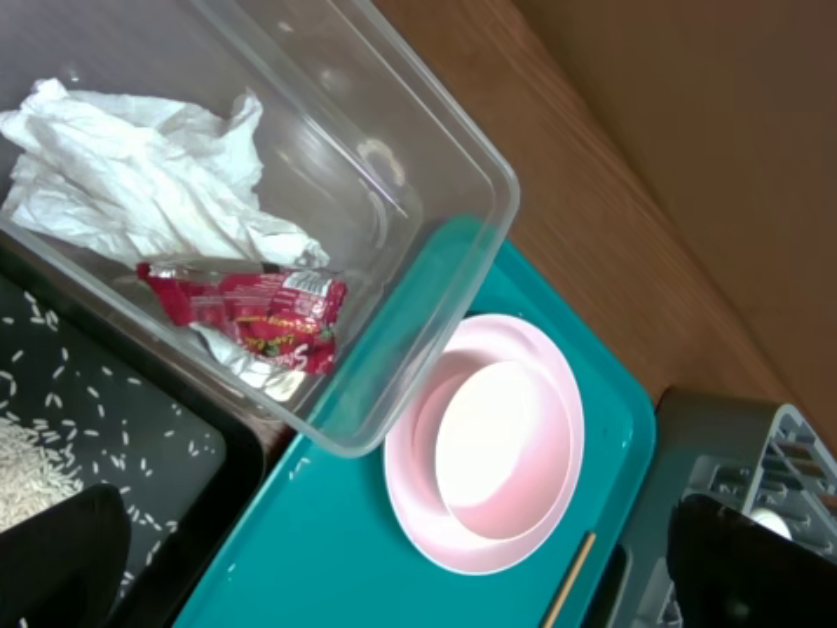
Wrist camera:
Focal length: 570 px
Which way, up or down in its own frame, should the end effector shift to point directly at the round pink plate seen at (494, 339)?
down
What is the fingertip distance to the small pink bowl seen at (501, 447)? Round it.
approximately 36 centimeters
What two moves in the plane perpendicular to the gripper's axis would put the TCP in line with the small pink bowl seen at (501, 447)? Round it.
8 centimeters right; 21 centimeters down
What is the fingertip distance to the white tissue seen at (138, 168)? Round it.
approximately 24 centimeters
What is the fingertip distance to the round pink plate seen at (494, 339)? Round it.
approximately 34 centimeters
